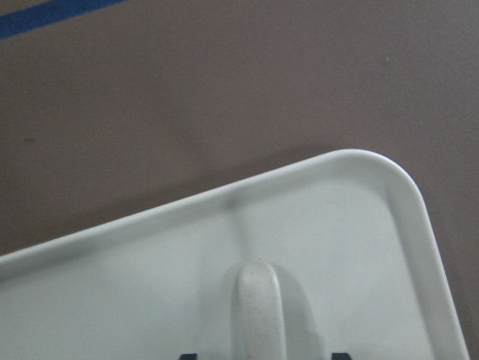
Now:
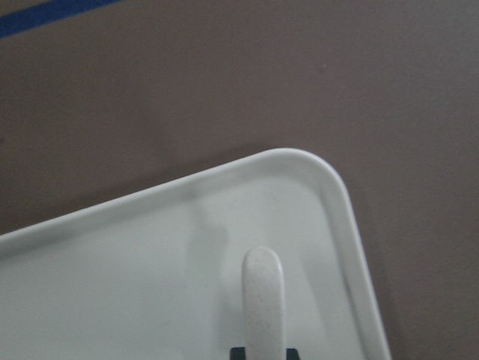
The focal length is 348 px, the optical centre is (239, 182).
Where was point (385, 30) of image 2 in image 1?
[454, 16]
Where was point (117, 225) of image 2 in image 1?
[161, 237]
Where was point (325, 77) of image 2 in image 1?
[390, 69]
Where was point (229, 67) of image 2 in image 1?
[283, 59]
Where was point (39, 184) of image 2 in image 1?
[73, 192]
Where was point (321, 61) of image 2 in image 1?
[385, 51]
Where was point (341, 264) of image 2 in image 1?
[413, 279]
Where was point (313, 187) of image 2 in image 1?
[381, 192]
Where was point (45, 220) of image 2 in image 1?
[80, 233]
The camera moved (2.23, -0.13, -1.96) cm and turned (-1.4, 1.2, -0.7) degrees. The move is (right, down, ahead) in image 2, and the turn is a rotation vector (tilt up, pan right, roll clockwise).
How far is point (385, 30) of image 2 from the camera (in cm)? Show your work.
Same point in image 1: (454, 16)
Lens distortion: small
With the camera's turn undone = (454, 16) rotated by (1.4, -1.2, 0.7) degrees = (449, 10)
Shift in x = 449 - 385 = 64 px
Pixels from centre = 449 - 239 = 210 px
Depth = (focal length * move right - pixels from centre * move ahead) / shift = (348 * 2.23 - 210 * (-1.96)) / 64 = (776.04 - (-411.6)) / 64 = 1187.64 / 64 = 18.6 cm
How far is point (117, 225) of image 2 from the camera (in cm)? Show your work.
Same point in image 1: (161, 237)
Lens distortion: small
With the camera's turn undone = (161, 237) rotated by (1.4, -1.2, 0.7) degrees = (153, 228)
Shift in x = 153 - 117 = 36 px
Pixels from centre = 153 - 239 = -86 px
Depth = (focal length * move right - pixels from centre * move ahead) / shift = (348 * 2.23 - (-86) * (-1.96)) / 36 = (776.04 - 168.56) / 36 = 607.48 / 36 = 16.9 cm
